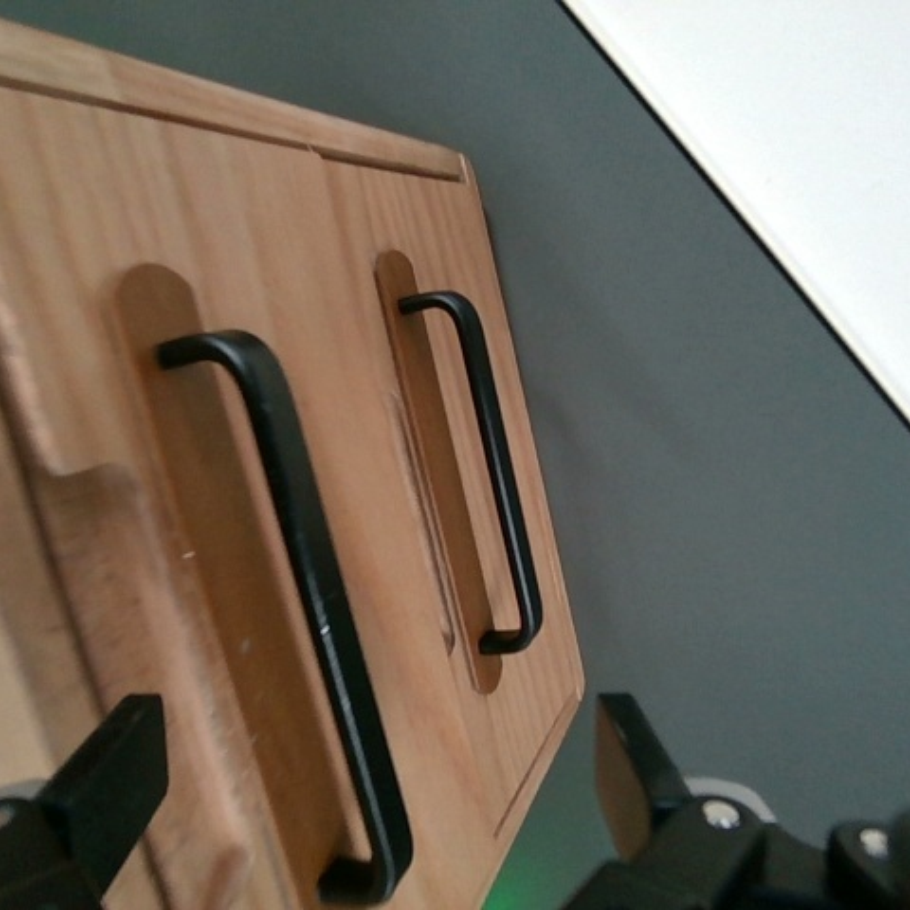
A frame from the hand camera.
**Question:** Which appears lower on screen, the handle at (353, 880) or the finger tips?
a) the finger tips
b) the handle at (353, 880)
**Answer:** b)

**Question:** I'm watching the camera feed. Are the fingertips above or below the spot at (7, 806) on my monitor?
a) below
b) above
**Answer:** b)

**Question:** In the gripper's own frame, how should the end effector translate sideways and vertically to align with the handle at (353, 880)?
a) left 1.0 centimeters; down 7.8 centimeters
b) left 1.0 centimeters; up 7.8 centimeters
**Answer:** a)

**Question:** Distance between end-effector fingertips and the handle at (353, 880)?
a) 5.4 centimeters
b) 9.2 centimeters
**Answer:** b)

